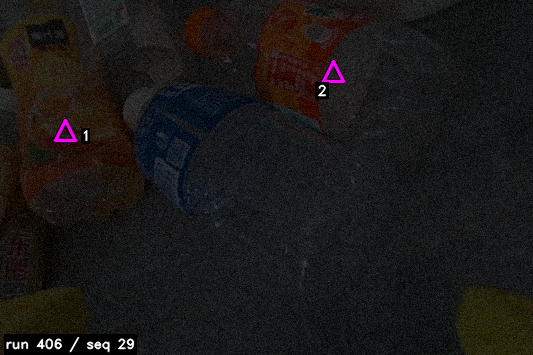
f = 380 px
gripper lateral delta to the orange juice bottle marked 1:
left by 11.2 cm
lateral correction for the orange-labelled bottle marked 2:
right
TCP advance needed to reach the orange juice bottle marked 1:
12.3 cm
